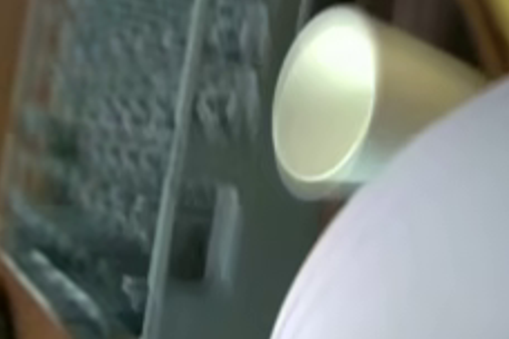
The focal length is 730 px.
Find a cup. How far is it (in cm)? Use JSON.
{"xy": [369, 85], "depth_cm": 29.9}
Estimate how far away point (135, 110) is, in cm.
68.4
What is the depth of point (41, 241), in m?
0.763
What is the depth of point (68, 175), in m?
0.770
